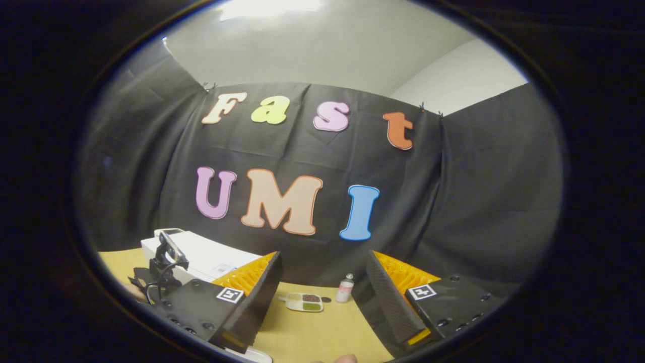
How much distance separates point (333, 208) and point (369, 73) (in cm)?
169.8

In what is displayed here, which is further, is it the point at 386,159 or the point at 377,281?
the point at 386,159

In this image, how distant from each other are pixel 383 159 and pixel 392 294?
762mm

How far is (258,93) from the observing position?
0.761 meters

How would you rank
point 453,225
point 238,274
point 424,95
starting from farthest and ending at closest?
1. point 424,95
2. point 453,225
3. point 238,274

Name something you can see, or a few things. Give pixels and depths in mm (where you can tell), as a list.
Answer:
- divided food tray [304,301]: 508 mm
- table [312,338]
- small upright bottle [344,288]: 555 mm
- oven [197,254]

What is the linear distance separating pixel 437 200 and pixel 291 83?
1131mm

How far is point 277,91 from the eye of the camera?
0.773 metres

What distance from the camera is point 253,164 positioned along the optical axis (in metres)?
0.719

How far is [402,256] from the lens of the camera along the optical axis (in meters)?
0.713

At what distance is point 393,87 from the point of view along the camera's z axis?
4.777 feet

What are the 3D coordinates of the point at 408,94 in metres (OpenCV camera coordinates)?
(0.863, -1.039, 1.216)

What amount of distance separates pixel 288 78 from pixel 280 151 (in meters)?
1.426

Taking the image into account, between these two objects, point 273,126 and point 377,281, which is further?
point 273,126

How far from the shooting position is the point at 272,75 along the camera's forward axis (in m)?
1.368

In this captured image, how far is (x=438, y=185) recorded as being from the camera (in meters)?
0.709

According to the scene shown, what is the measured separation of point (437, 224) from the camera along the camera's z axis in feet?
2.087

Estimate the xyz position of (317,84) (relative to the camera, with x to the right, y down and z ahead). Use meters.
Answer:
(-0.036, -0.696, 0.804)
